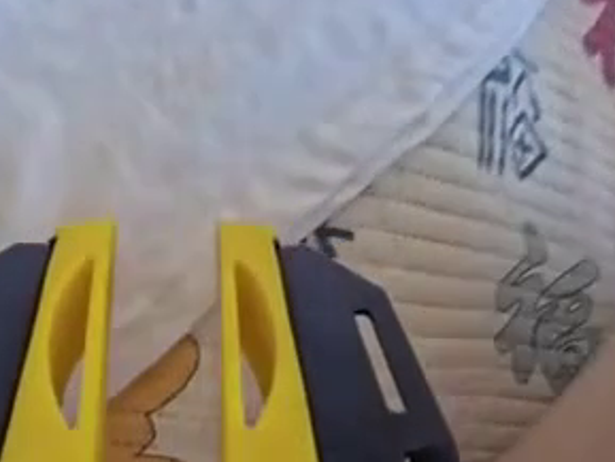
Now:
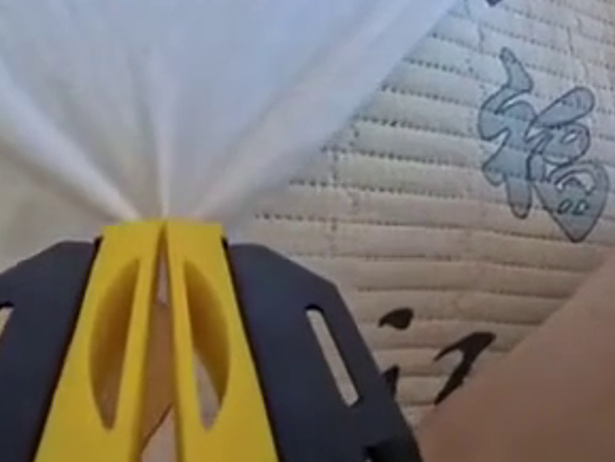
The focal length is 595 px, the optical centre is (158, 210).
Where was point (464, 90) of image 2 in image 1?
[488, 265]
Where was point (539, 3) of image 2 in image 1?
[562, 173]
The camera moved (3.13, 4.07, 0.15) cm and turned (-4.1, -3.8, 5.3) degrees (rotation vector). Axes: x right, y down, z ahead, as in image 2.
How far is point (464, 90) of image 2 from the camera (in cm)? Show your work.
Same point in image 1: (488, 265)
Lens distortion: too large to triangulate
Depth ~ 21.4 cm
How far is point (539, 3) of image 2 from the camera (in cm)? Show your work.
Same point in image 1: (562, 173)
Lens distortion: too large to triangulate
Depth ~ 22.4 cm
